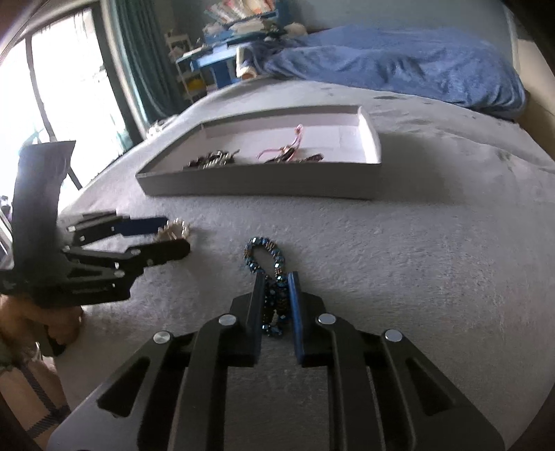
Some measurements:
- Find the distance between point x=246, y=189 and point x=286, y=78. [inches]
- They're about 36.2 in apart.
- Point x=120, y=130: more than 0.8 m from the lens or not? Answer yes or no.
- Yes
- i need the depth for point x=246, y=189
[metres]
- It's about 0.205 m away.
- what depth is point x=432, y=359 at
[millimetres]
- Approximately 76 mm.
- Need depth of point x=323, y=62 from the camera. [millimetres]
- About 725 mm from the camera.
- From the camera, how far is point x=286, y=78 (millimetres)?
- About 835 mm.
